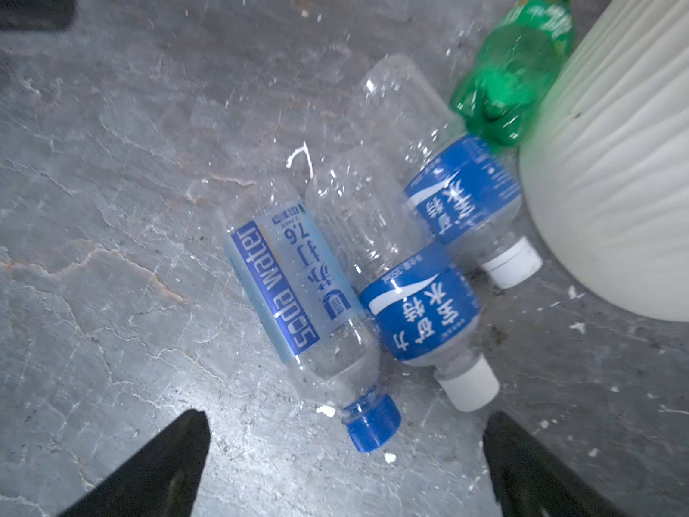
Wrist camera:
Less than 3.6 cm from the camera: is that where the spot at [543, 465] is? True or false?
False.
